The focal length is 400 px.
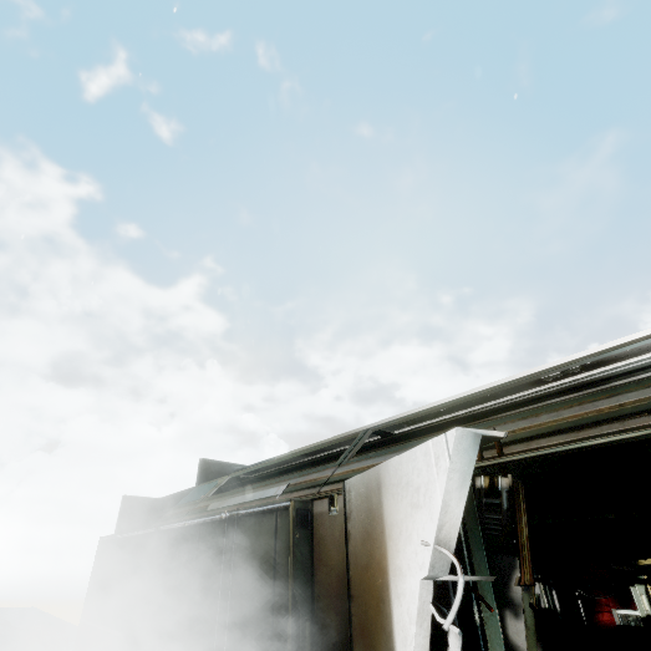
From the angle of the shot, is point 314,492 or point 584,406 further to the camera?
point 314,492

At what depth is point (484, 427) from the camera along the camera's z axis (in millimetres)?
3309

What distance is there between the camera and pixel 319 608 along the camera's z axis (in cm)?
345

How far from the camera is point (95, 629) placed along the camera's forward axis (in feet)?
22.3

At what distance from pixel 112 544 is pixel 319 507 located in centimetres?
617

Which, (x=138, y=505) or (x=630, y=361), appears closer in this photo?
(x=630, y=361)

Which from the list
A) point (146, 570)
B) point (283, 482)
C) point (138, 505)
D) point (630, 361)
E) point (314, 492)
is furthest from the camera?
point (138, 505)

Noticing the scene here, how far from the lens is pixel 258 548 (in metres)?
3.98

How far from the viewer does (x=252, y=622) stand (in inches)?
145

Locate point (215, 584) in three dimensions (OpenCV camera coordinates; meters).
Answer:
(-1.25, 2.95, 4.35)

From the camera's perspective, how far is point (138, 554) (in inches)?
251

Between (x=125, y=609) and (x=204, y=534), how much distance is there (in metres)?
2.77

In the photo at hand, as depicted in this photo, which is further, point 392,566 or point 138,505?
point 138,505

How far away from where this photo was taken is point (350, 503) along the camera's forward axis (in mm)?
3019

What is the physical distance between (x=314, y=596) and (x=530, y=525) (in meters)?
7.19

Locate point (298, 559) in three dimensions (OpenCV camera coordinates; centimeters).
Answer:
(-27, 220, 364)

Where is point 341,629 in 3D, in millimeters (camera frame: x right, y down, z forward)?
(118, 2472, 3169)

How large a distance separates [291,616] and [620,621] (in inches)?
381

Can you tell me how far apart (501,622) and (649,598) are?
8.25 metres

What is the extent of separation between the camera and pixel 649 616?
784cm

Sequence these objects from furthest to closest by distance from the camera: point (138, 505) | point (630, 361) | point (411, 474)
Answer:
point (138, 505) → point (630, 361) → point (411, 474)

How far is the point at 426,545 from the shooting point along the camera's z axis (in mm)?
2089

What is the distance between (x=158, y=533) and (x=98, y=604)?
2.75 meters
